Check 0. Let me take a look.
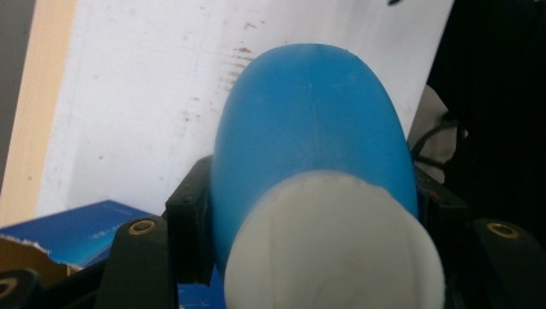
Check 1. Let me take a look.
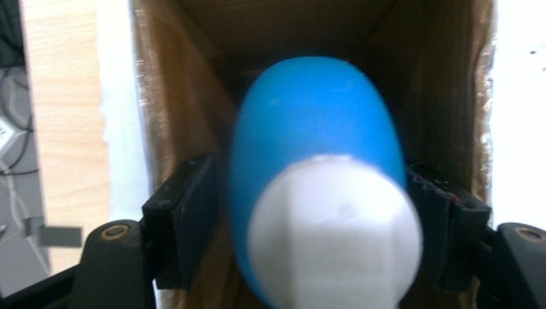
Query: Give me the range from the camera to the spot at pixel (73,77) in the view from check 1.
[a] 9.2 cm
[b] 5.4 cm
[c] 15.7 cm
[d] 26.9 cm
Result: d
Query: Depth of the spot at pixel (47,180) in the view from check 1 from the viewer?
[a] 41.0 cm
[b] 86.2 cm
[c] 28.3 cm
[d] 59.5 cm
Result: c
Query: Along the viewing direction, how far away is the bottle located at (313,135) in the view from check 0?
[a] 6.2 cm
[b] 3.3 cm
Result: a
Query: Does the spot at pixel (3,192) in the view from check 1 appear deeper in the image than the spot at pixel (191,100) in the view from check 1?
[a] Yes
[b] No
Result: a
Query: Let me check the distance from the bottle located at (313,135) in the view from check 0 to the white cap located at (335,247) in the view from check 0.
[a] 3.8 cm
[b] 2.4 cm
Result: b
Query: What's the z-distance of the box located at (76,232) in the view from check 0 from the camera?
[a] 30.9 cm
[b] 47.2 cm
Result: a
